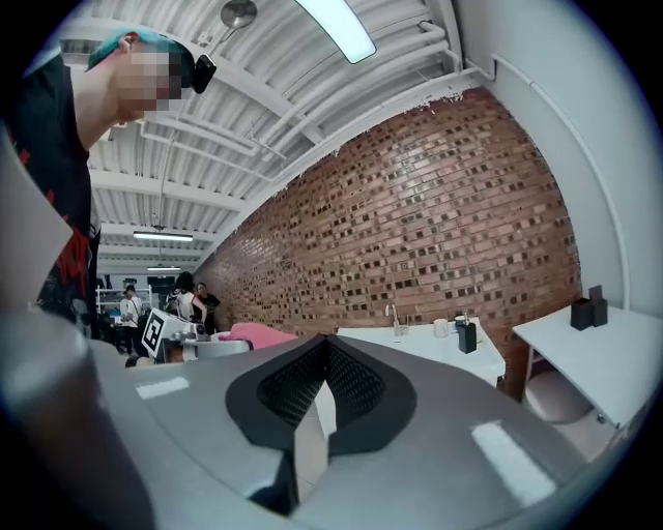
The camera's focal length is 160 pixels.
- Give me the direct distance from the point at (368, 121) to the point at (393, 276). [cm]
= 136.1
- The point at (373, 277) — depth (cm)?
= 114.3
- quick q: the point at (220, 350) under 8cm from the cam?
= No.
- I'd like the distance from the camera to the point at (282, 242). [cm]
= 177.5
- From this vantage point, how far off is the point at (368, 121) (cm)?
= 112.1
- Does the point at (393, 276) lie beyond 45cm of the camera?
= Yes.
